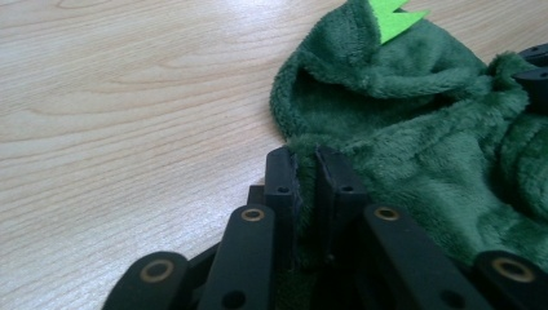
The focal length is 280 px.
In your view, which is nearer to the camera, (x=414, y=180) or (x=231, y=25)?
(x=414, y=180)

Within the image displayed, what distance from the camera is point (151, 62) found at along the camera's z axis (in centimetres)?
12.7

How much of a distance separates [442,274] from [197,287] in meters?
0.050

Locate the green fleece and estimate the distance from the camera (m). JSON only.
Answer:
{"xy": [414, 129], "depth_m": 0.097}

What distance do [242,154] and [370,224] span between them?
65mm

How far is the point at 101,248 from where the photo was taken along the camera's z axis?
0.313 feet

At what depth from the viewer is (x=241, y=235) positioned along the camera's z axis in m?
0.063

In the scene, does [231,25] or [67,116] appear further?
[231,25]

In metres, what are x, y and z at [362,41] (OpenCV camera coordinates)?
(0.038, -0.049, 0.121)

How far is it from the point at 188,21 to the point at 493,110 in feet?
0.460

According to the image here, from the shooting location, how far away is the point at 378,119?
0.365 feet

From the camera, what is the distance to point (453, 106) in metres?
0.106

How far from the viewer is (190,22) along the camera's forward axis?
140mm

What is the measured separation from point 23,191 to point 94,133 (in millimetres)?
30

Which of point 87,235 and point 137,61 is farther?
point 137,61

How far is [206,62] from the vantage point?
0.433ft

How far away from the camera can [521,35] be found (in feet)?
0.592

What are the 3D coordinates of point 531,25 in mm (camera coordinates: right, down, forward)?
(172, -87, 186)
